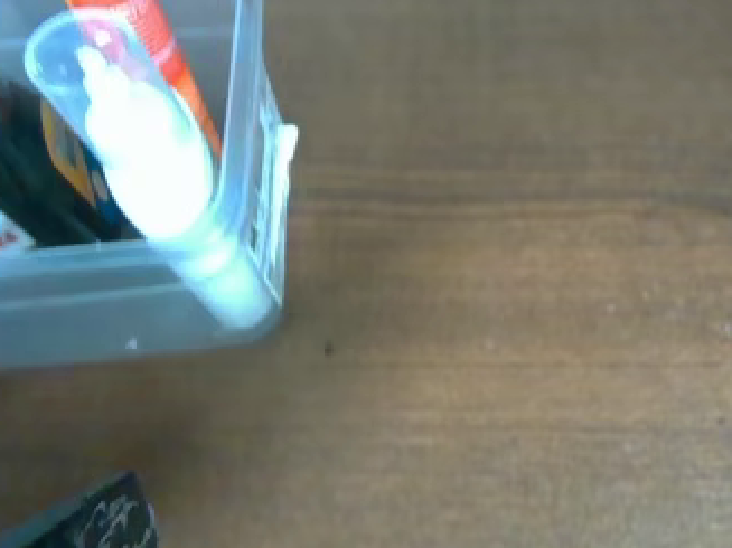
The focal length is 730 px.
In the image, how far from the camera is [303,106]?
1.259ft

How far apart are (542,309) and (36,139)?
21.2cm

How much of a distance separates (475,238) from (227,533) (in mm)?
159

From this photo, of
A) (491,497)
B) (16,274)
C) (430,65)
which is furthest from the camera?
(430,65)

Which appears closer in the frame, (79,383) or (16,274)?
(16,274)

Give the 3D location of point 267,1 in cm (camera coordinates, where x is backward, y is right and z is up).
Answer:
(-42.3, -5.4, 15.5)

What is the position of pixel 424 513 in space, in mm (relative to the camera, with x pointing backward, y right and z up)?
(-284, 23, -92)

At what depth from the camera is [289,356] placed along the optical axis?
322mm

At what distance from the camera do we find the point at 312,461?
30.0cm

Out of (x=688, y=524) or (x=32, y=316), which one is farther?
(x=32, y=316)

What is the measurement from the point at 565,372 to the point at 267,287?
4.96 inches

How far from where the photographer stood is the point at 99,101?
0.724ft

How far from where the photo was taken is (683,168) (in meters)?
0.33

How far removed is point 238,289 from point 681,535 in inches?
7.50

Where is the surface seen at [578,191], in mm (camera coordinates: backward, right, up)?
(-337, 102, 40)

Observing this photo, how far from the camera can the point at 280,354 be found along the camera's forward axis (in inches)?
12.72

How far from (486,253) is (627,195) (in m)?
0.07

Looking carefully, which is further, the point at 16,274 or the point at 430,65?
the point at 430,65

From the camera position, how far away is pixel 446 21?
15.69 inches

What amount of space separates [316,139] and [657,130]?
172mm

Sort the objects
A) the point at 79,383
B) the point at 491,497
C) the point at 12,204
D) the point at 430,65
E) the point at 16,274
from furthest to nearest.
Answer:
1. the point at 430,65
2. the point at 79,383
3. the point at 12,204
4. the point at 491,497
5. the point at 16,274

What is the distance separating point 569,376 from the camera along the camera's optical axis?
0.977 ft

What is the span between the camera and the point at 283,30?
1.346 ft
